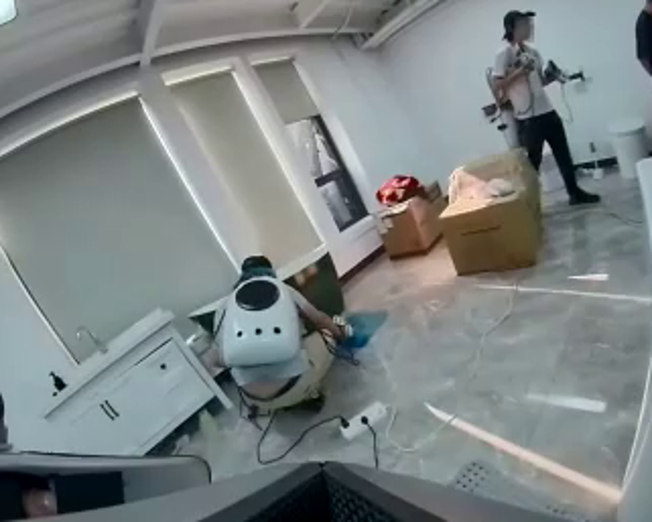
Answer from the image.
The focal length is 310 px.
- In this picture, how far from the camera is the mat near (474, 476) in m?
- 0.79m
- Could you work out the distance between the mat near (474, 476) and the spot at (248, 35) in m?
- 3.82m
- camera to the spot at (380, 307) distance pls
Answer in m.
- 2.34m
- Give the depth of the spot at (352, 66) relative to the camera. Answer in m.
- 3.95m
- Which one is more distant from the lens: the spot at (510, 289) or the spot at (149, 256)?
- The spot at (149, 256)
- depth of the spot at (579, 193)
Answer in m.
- 2.35m
